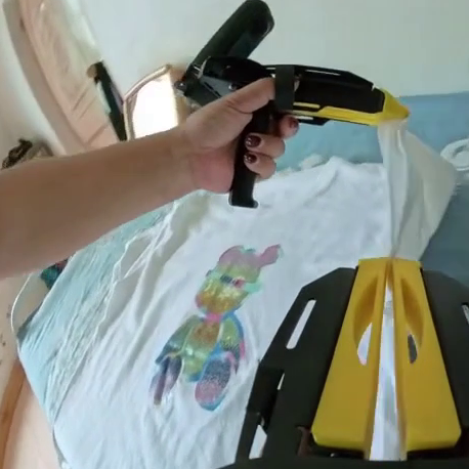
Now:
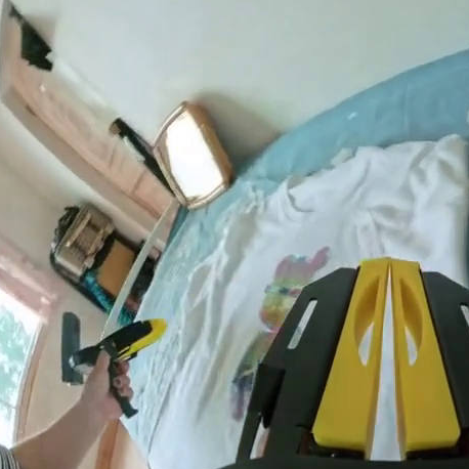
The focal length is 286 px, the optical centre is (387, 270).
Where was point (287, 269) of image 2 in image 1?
[233, 258]
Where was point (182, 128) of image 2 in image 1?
[156, 91]
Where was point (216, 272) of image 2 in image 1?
[156, 246]
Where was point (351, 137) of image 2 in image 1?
[324, 145]
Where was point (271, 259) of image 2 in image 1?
[218, 245]
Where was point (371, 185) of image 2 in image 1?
[334, 195]
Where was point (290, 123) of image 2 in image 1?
hidden
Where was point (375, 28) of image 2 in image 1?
[375, 49]
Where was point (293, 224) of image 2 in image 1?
[247, 216]
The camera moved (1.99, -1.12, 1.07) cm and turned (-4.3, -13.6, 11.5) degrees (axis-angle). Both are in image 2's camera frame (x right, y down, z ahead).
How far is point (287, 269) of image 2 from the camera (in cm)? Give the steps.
Same point in image 1: (233, 258)
Lens distortion: too large to triangulate
Depth ≈ 41.3 cm
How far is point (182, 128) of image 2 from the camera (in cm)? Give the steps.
Same point in image 1: (156, 91)
Lens distortion: too large to triangulate
Depth ≈ 77.7 cm
